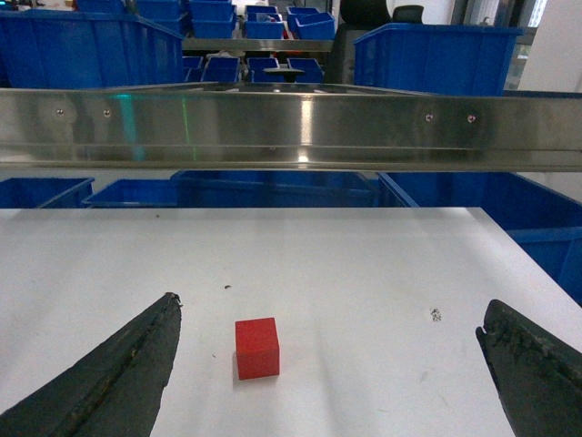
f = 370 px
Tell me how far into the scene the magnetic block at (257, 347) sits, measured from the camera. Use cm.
29.2 cm
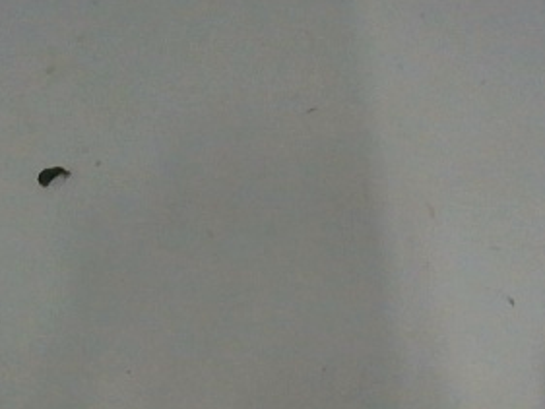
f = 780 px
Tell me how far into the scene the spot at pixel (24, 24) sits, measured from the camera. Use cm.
19.6 cm
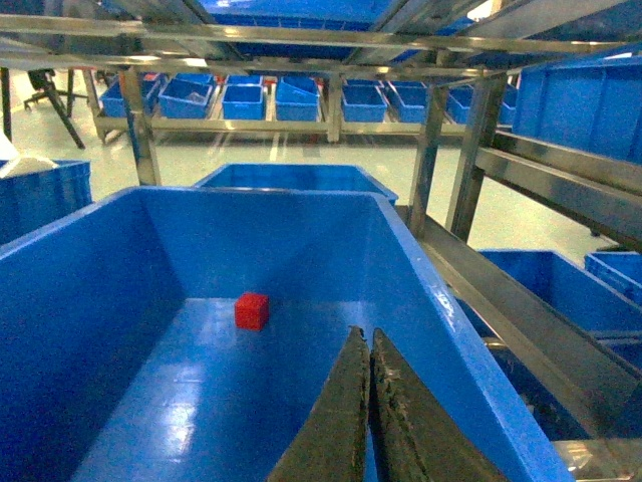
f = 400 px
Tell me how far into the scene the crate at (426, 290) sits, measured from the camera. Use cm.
27.6 cm
